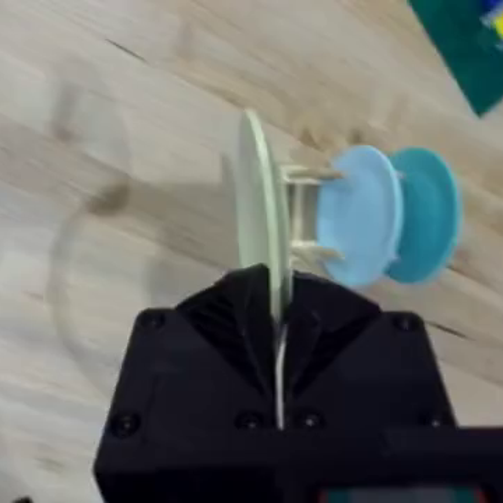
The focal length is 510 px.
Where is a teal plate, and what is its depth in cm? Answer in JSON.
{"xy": [432, 211], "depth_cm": 40.1}
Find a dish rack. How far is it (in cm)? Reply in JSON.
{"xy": [308, 222], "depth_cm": 46.4}
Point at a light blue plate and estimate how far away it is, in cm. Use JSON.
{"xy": [362, 217], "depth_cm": 40.4}
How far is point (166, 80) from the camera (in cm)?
42.3
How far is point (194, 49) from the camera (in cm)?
42.8
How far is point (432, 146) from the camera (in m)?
0.503
